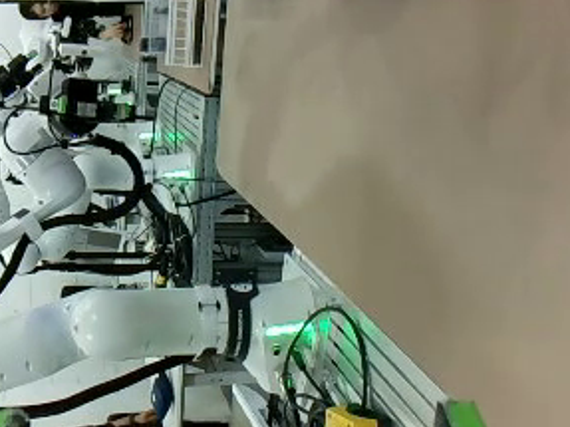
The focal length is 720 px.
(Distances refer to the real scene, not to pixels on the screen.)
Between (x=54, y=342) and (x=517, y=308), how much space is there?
2.526ft

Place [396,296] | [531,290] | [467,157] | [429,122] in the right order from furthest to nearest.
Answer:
[396,296], [429,122], [467,157], [531,290]

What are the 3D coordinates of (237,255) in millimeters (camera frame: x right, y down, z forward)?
(-168, 148, 2549)

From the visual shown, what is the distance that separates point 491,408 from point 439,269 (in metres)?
0.123

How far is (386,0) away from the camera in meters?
0.643

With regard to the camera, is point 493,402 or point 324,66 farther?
point 324,66

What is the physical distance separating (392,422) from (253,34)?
595 mm

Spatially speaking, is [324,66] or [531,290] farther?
[324,66]

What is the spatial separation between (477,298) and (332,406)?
600mm

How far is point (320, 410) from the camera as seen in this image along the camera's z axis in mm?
1056

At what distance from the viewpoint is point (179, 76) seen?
234.3 centimetres

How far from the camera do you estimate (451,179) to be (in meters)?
0.536

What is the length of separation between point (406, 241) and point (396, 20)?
0.194m

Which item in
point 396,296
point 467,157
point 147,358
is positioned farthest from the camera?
point 147,358

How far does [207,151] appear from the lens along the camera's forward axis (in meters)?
2.125

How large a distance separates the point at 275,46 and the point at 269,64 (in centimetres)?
3.3

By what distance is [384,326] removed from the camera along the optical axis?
640mm

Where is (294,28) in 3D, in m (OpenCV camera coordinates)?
(0.015, -0.232, 0.886)

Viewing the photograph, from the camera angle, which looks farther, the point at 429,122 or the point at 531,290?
the point at 429,122

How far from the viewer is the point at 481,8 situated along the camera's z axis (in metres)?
0.494

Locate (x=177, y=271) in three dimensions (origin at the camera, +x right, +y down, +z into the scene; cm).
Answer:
(-36.1, 19.5, 240.5)

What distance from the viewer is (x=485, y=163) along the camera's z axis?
0.492 meters

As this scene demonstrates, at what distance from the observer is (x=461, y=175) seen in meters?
0.522
